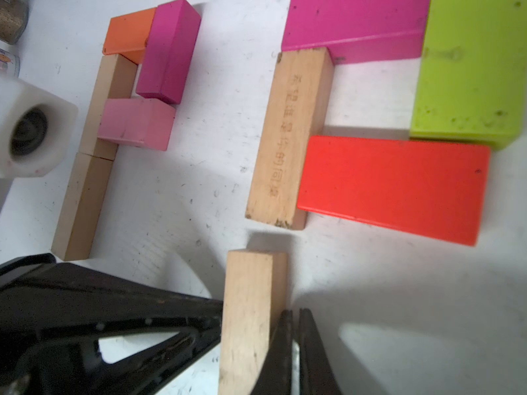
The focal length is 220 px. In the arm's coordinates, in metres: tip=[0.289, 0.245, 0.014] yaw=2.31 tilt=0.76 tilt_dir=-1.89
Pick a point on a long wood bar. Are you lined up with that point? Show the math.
Long wood bar: at (289, 137)
Going straight down, the gripper lands at: (296, 321)
Offset right in the image: about 0.001 m
Offset up in the image: about 0.075 m
Image right, in the arm's axes = (cos(yaw), sin(yaw)) = (cos(2.31), sin(2.31)) = (-0.674, 0.739)
Image up, in the arm's axes = (-sin(yaw), cos(yaw)) = (-0.739, -0.674)
Move = offset right * image right + offset up * image up = 0.001 * (-0.674, 0.739) + 0.075 * (-0.739, -0.674) = (-0.056, -0.050) m
Target = tip + move = (0.289, 0.245) + (-0.056, -0.050) = (0.233, 0.195) m
Distance to move = sqrt((-0.056)^2 + (-0.050)^2) = 0.075 m
Lined up (within 0.02 m)? 0.075 >= 0.02, so no
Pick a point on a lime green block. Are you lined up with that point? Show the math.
Lime green block: at (470, 68)
Going straight down, the gripper lands at: (296, 321)
Offset right in the image: about 0.068 m
Offset up in the image: about 0.086 m
Image right, in the arm's axes = (cos(yaw), sin(yaw)) = (cos(2.31), sin(2.31)) = (-0.674, 0.739)
Image up, in the arm's axes = (-sin(yaw), cos(yaw)) = (-0.739, -0.674)
Move = offset right * image right + offset up * image up = 0.068 * (-0.674, 0.739) + 0.086 * (-0.739, -0.674) = (-0.109, -0.008) m
Target = tip + move = (0.289, 0.245) + (-0.109, -0.008) = (0.180, 0.237) m
Distance to move = sqrt((-0.109)^2 + (-0.008)^2) = 0.109 m
Lined up (within 0.02 m)? 0.109 >= 0.02, so no
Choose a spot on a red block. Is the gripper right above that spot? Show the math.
Red block: at (391, 184)
Going straight down, the gripper lands at: (296, 321)
Offset right in the image: about 0.041 m
Offset up in the image: about 0.051 m
Image right, in the arm's axes = (cos(yaw), sin(yaw)) = (cos(2.31), sin(2.31)) = (-0.674, 0.739)
Image up, in the arm's axes = (-sin(yaw), cos(yaw)) = (-0.739, -0.674)
Move = offset right * image right + offset up * image up = 0.041 * (-0.674, 0.739) + 0.051 * (-0.739, -0.674) = (-0.065, -0.004) m
Target = tip + move = (0.289, 0.245) + (-0.065, -0.004) = (0.224, 0.241) m
Distance to move = sqrt((-0.065)^2 + (-0.004)^2) = 0.065 m
Lined up (within 0.02 m)? 0.065 >= 0.02, so no
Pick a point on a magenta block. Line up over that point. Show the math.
Magenta block: at (353, 24)
Going straight down, the gripper lands at: (296, 321)
Offset right in the image: about 0.031 m
Offset up in the image: about 0.115 m
Image right, in the arm's axes = (cos(yaw), sin(yaw)) = (cos(2.31), sin(2.31)) = (-0.674, 0.739)
Image up, in the arm's axes = (-sin(yaw), cos(yaw)) = (-0.739, -0.674)
Move = offset right * image right + offset up * image up = 0.031 * (-0.674, 0.739) + 0.115 * (-0.739, -0.674) = (-0.106, -0.055) m
Target = tip + move = (0.289, 0.245) + (-0.106, -0.055) = (0.183, 0.190) m
Distance to move = sqrt((-0.106)^2 + (-0.055)^2) = 0.119 m
Lined up before the move (within 0.02 m)? 0.119 >= 0.02, so no
